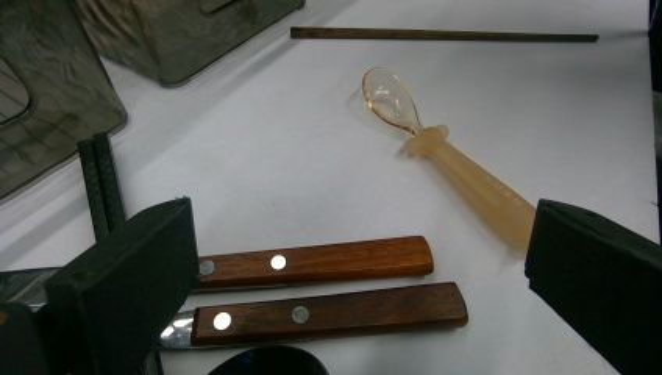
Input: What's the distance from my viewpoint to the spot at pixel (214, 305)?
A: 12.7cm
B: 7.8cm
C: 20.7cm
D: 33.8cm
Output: A
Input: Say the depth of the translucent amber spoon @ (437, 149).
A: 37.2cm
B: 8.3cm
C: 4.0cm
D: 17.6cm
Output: D
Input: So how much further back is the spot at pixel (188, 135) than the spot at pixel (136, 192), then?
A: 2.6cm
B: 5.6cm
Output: A
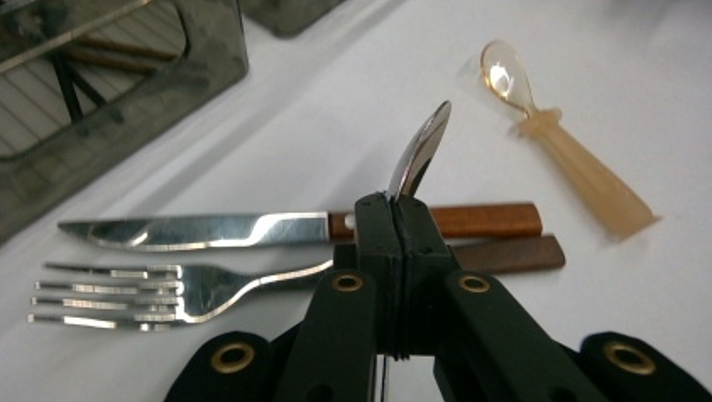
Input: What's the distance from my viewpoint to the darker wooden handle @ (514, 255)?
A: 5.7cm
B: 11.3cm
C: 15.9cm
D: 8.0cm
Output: C
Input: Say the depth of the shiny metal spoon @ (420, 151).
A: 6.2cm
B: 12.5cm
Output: B
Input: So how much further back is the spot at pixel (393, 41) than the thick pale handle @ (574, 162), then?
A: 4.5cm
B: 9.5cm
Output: A
